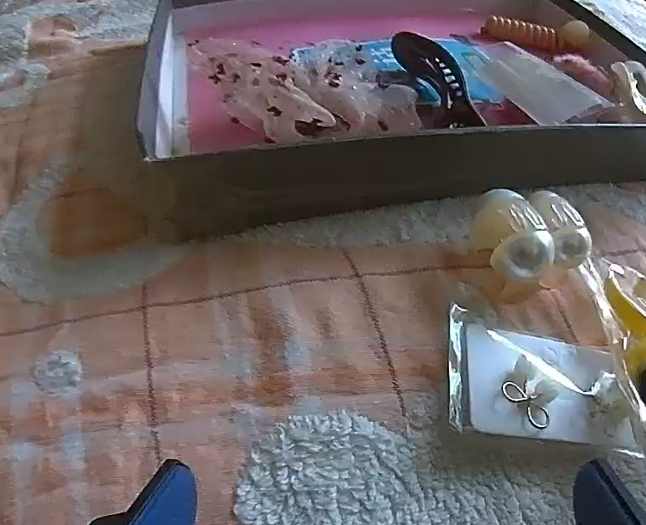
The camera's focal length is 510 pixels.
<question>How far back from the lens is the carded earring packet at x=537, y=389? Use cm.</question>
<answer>14.7 cm.</answer>
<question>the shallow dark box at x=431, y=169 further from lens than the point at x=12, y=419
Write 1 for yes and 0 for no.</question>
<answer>1</answer>
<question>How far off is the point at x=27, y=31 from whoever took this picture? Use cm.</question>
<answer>35.4 cm.</answer>
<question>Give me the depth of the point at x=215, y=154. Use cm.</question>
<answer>17.3 cm.</answer>
